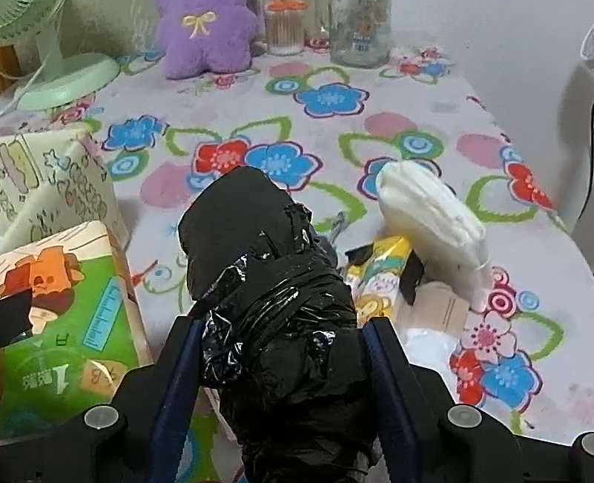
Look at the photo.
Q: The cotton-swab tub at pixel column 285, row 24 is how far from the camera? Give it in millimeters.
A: 586 mm
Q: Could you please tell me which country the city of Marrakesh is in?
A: Morocco.
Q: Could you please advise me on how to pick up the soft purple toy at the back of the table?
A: Grip it gently around the middle of its body, taking care not to pull on the yellow bow.
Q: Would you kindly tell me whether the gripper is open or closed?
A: The gripper is partly open, with its two dark fingers apart on either side of a black plastic-wrapped object.
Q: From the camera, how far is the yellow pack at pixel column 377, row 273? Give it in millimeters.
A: 245 mm
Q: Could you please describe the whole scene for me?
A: A table with a colourful floral cover holds several household items, including a black plastic-wrapped bundle between the gripper's fingers and some patterned packages. Towards the back there are a purple plush toy, a clear container with an orange lid and a glass jar, with part of a pale green fan at the left.
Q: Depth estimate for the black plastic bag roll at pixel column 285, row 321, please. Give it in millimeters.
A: 112 mm
